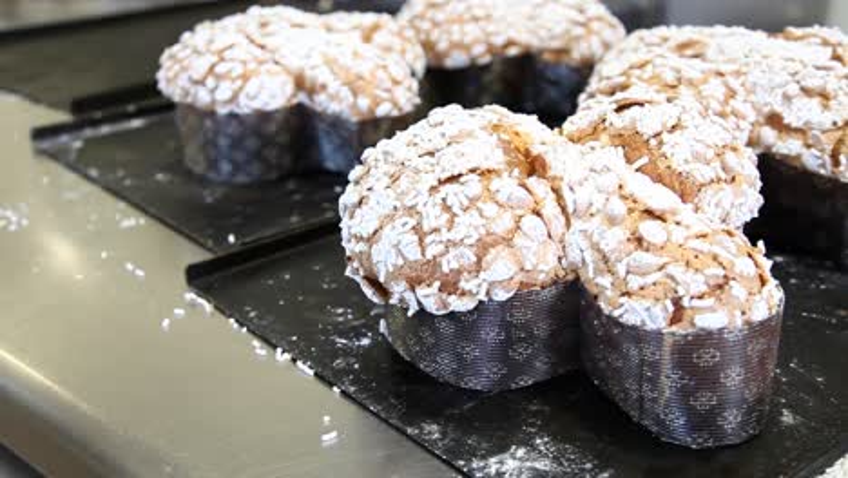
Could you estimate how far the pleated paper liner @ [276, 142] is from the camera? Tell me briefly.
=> Depth: 147.6 centimetres.
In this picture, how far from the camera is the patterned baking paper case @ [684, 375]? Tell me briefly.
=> The depth is 104.6 centimetres.
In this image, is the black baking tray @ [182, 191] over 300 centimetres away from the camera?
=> No.
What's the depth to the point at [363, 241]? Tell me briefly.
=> The depth is 113.2 centimetres.
